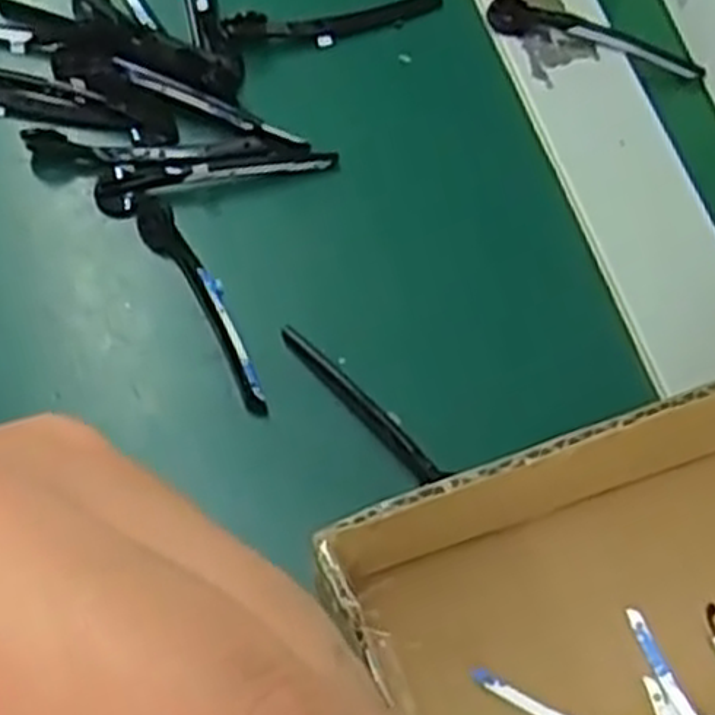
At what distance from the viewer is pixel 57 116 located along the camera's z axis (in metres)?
0.33

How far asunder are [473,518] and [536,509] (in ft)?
0.06

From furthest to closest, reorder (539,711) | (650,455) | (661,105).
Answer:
(661,105)
(650,455)
(539,711)

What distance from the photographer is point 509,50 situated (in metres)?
0.36

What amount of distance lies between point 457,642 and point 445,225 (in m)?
0.14

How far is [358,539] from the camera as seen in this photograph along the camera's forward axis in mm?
272

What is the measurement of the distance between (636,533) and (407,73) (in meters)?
0.17

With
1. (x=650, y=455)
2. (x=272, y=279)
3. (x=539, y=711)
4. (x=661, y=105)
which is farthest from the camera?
(x=661, y=105)

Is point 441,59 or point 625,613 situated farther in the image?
point 441,59

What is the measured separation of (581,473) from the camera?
0.28 m

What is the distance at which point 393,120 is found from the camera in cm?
34.3

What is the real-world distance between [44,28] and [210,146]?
0.234 ft

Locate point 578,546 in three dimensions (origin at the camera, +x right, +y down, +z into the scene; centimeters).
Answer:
(5.8, 5.0, 27.6)

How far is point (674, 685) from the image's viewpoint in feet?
0.85

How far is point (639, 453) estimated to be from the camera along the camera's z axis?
286 millimetres

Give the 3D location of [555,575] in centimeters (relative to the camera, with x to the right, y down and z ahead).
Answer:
(5.2, 5.7, 27.3)

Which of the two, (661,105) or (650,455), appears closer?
(650,455)

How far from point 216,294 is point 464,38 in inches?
4.95

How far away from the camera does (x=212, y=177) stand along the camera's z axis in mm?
325

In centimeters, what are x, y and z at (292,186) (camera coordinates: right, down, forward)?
(-2.1, -5.4, 33.4)

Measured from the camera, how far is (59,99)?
1.088 feet

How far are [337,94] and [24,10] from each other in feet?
0.35

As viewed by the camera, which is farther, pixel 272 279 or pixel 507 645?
pixel 272 279
